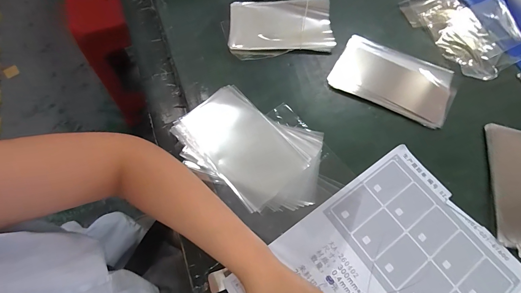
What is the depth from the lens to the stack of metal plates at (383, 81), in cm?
41.5
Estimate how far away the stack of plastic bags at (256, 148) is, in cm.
37.1
